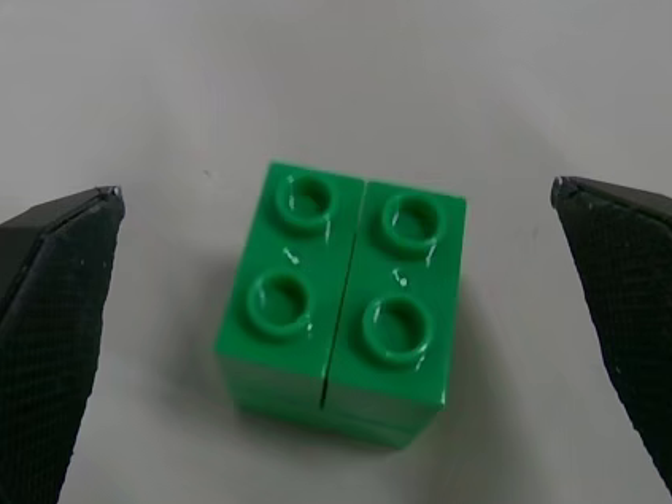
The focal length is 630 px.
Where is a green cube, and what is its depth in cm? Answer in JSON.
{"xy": [275, 341], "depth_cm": 9.4}
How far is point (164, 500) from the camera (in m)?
0.104
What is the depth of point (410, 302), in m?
0.094
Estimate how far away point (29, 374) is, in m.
0.067
